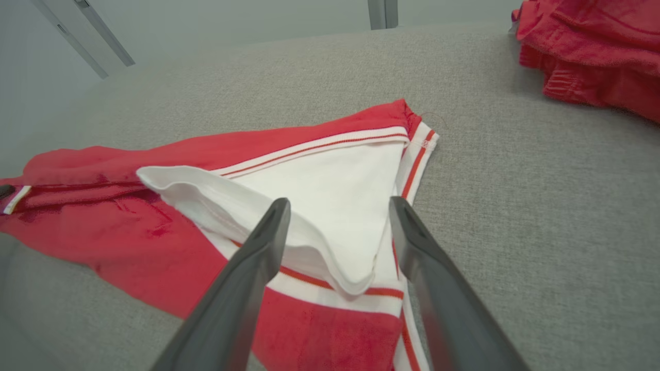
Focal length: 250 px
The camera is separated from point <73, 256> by 194 millimeters.
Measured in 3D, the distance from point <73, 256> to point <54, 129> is 417 millimeters.
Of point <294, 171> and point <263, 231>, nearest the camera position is point <263, 231>.
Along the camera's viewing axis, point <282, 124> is 235 millimeters out.
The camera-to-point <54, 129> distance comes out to 440 millimeters.
